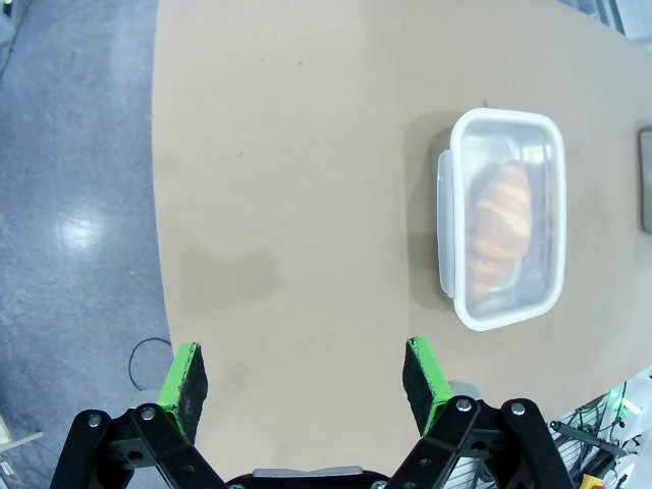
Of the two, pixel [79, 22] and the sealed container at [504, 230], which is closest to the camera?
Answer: The sealed container at [504, 230]
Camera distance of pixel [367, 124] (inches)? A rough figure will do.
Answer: 12 inches
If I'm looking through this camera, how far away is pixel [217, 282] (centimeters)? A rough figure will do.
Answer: 32 centimeters
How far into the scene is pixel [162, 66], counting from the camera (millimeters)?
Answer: 275 millimeters
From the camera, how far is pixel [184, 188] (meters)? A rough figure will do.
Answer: 0.30 meters
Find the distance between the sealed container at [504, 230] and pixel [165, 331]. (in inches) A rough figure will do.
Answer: 45 inches
